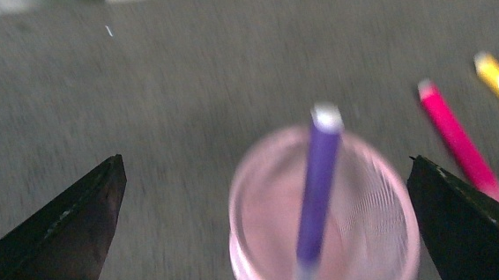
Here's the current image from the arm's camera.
the pink pen at pixel (470, 159) along-axis offset from the jaw tips = 6.1 inches
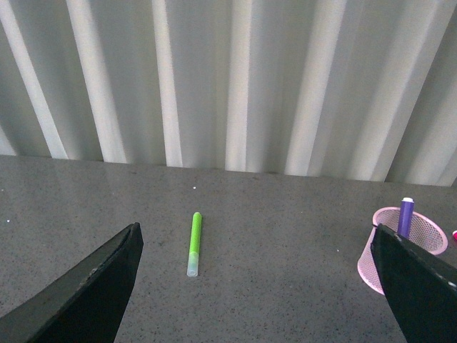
the purple pen along-axis offset from the jaw tips = 9.6 inches
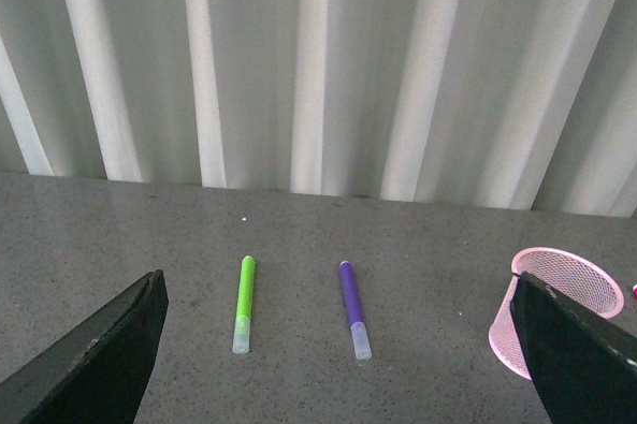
the purple pen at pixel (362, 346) along-axis offset from the jaw tips = 8.7 inches
